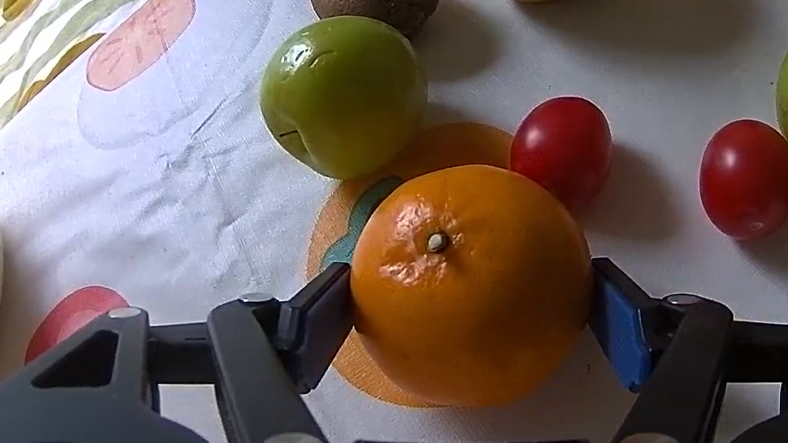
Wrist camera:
depth to the orange at (470, 268): 123 mm
closest to lens, the green apple at (343, 89) or the fruit-print cloth at (140, 181): the green apple
the green apple at (343, 89) grip opening: 53 mm
the orange at (470, 268) aperture needed: 54 mm
